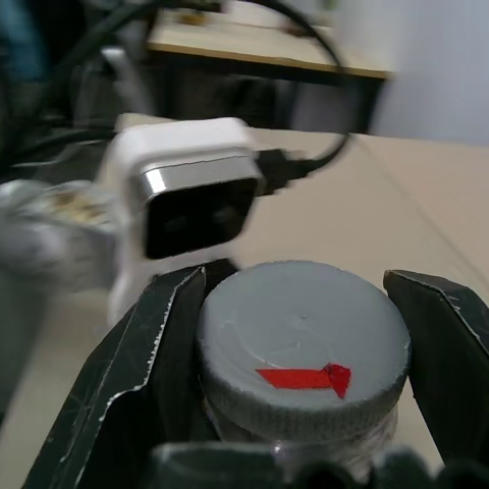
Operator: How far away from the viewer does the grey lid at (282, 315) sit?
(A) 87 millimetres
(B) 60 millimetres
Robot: A
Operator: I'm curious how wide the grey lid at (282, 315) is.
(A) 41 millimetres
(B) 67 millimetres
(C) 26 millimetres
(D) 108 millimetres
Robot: A
